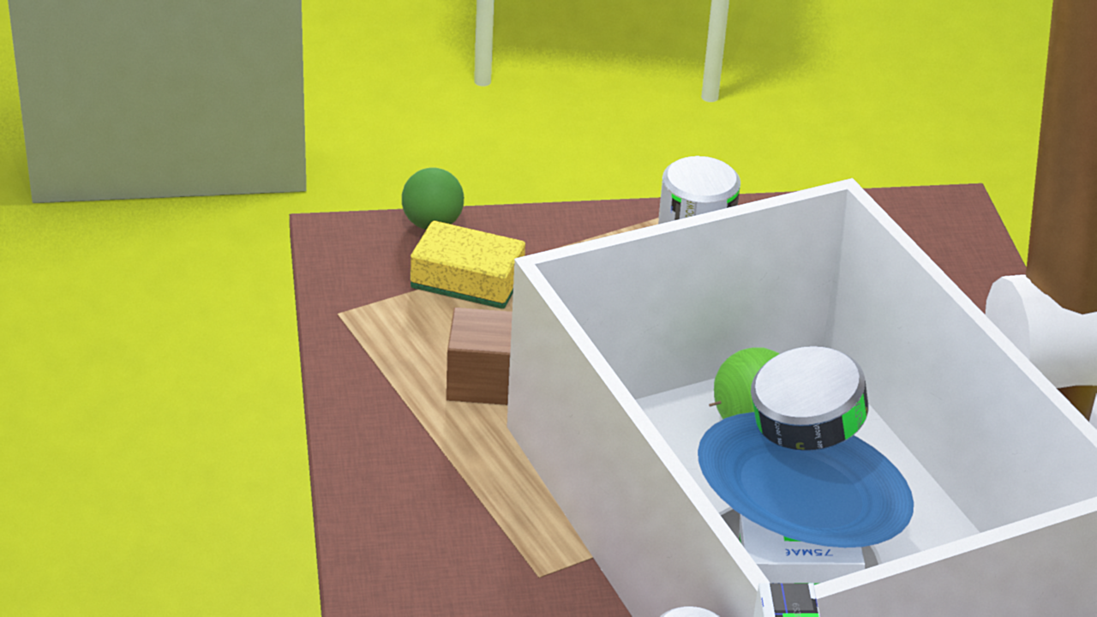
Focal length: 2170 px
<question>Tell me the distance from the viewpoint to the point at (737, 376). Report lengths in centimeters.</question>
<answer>172 cm</answer>
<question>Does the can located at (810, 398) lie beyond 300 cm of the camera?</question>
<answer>no</answer>
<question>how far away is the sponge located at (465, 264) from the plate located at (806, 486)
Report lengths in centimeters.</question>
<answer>41 cm</answer>
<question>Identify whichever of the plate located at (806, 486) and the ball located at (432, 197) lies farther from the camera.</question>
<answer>the ball</answer>
